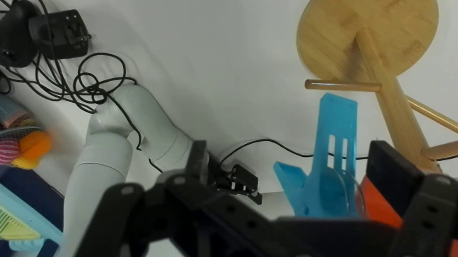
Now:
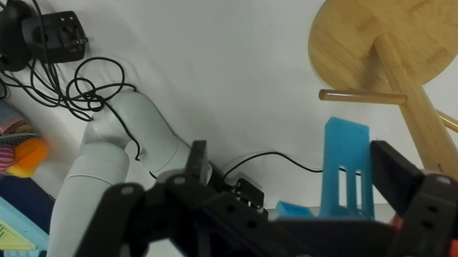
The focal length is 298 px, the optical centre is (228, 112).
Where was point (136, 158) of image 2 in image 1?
[138, 148]
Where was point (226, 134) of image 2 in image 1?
[222, 123]
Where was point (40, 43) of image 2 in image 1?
[47, 40]
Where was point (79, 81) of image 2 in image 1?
[83, 76]
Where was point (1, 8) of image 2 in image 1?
[7, 8]
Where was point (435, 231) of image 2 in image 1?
on the gripper
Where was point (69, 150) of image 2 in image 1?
[71, 142]
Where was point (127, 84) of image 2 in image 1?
[128, 78]
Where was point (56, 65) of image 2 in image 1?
[59, 61]
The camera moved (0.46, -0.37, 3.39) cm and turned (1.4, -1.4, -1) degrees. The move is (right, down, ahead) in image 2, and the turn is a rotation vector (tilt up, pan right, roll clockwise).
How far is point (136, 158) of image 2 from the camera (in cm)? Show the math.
Same point in image 1: (138, 148)
Lens distortion: small
With the camera's turn undone = (138, 148) rotated by (-1.4, 1.4, 1) degrees = (145, 154)
Shift in x = 145 − 136 = 9 px, too small to triangulate
Depth by eye ≈ 52.2 cm
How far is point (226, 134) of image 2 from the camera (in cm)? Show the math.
Same point in image 1: (222, 123)
Lens distortion: small
With the camera's turn undone = (222, 123) rotated by (-1.4, 1.4, 1) degrees = (229, 130)
Shift in y = 130 − 134 = -4 px, too small to triangulate
Depth by eye ≈ 50.8 cm
